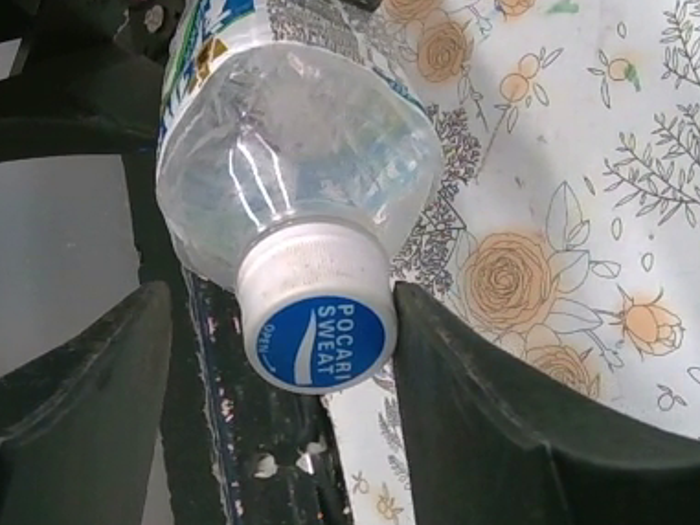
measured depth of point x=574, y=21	27.4 cm.
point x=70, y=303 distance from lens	53.8 cm.
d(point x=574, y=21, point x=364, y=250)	17.7 cm.
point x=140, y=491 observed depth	11.7 cm.
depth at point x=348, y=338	14.1 cm.
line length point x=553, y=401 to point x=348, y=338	5.8 cm.
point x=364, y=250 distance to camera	14.5 cm.
